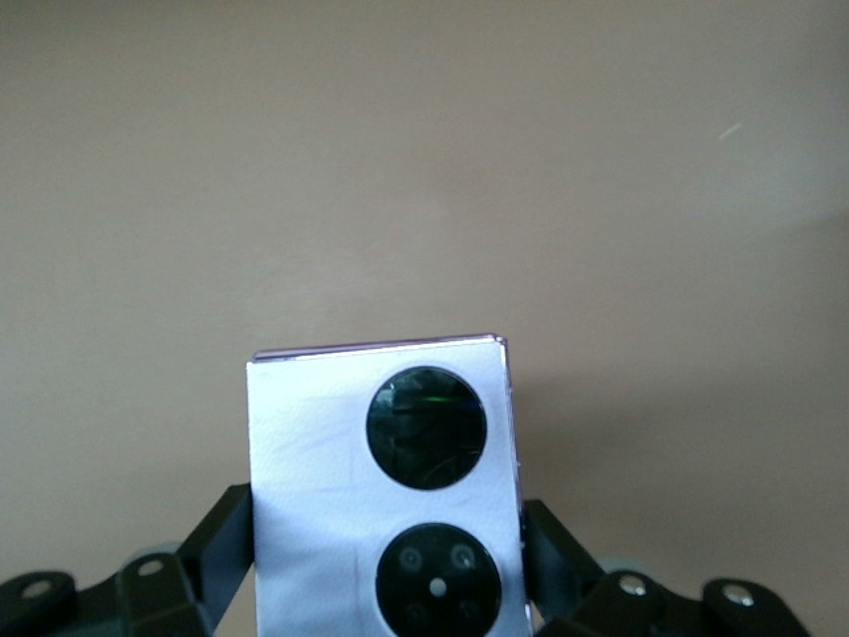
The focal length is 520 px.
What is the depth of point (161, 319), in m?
0.34
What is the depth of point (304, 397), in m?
0.15
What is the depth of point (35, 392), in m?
0.34
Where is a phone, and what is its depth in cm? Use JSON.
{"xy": [385, 467], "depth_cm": 14.3}
